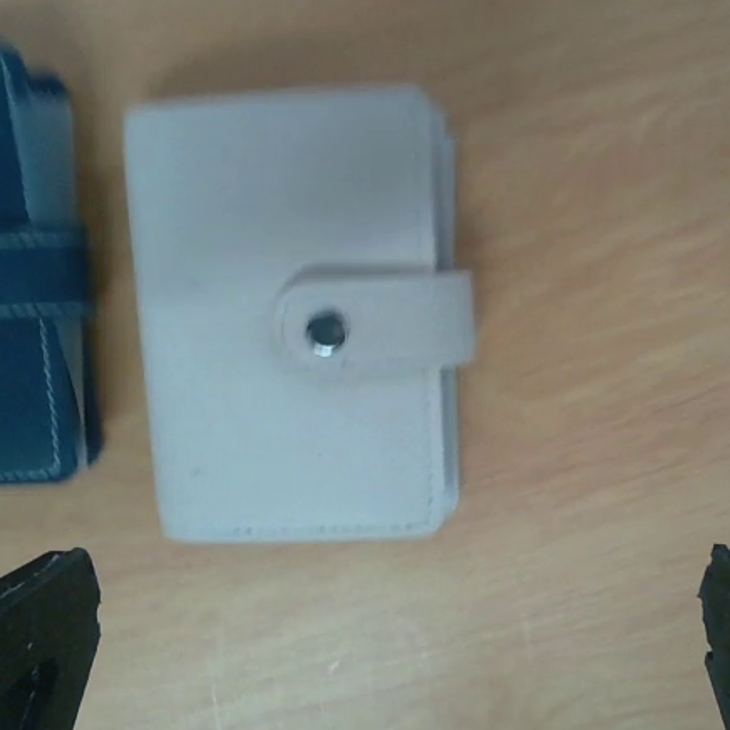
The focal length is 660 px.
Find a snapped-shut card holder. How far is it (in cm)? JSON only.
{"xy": [307, 302], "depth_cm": 14.7}
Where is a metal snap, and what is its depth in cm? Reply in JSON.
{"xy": [325, 330], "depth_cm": 14.9}
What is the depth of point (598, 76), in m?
0.159
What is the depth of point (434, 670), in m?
0.180
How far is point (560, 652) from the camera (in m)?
0.178
